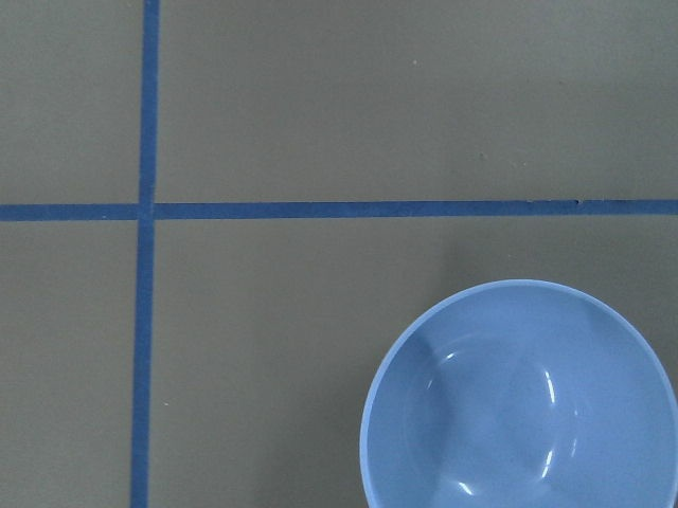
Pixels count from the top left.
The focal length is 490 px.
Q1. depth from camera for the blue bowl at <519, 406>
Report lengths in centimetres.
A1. 27.5

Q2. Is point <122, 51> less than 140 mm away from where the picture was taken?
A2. no

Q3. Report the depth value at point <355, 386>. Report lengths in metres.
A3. 0.284

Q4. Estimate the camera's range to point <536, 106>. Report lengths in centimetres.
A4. 30.1

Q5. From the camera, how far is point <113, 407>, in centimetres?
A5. 27.6

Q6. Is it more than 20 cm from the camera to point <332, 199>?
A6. yes

